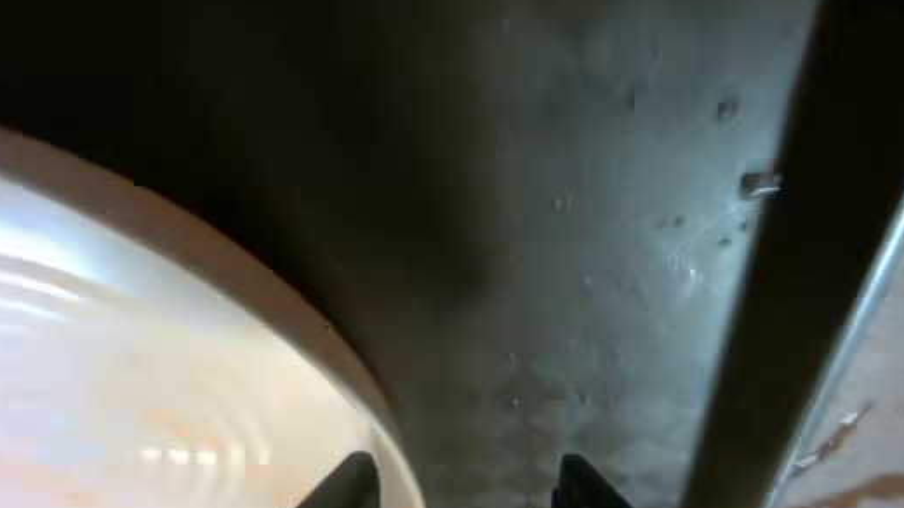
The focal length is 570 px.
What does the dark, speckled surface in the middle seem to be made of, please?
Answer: Metal, by the look of it.
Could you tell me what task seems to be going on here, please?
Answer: Possibly handling or washing dishes, though it's unclear.
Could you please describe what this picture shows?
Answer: A pale, shiny round dish with a tan-looking rim is partly in view at the left, beside a dark, wet-looking surface with droplets and specks, with two dark gripper tips at the bottom edge.
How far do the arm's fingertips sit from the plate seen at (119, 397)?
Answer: 81 mm.
